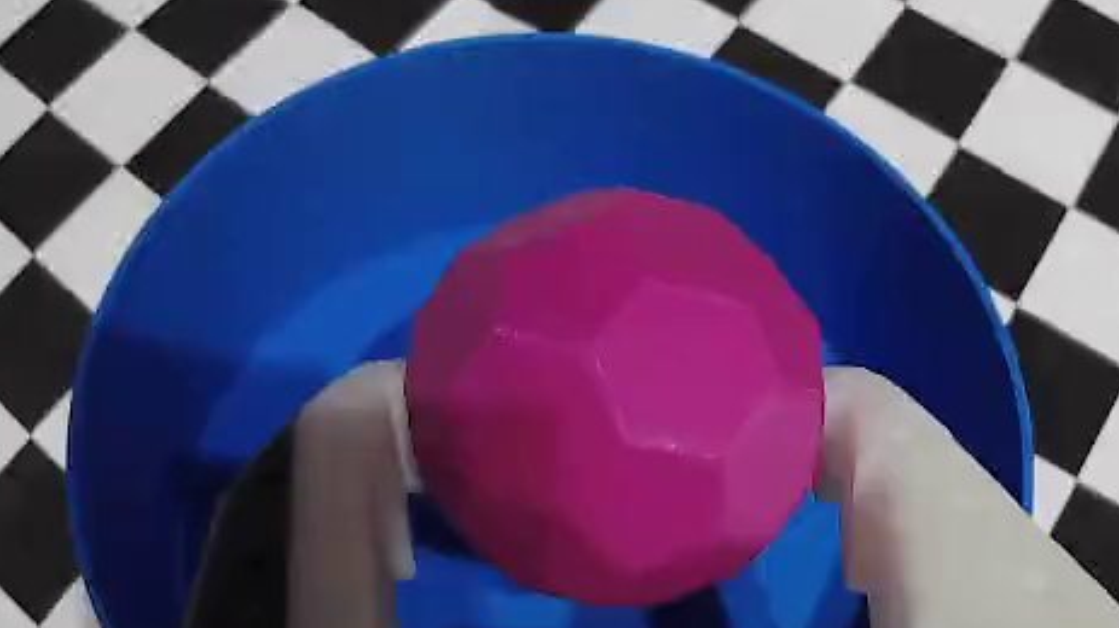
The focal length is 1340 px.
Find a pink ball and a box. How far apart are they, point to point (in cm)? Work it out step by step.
Pink ball: pixel (619, 392), depth ≈ 10.4 cm
Box: pixel (520, 134), depth ≈ 16.9 cm
Difference in the image plane ≈ 2.8 cm
Depth difference = 16.9 - 10.4 = 6.5 cm
Distance = sqrt(difference in the image plane^2 + depth difference^2) = sqrt(2.8^2 + 6.5^2) = 7.1 cm
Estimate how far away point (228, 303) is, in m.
0.159
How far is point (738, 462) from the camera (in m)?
0.106
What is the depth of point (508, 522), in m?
0.108
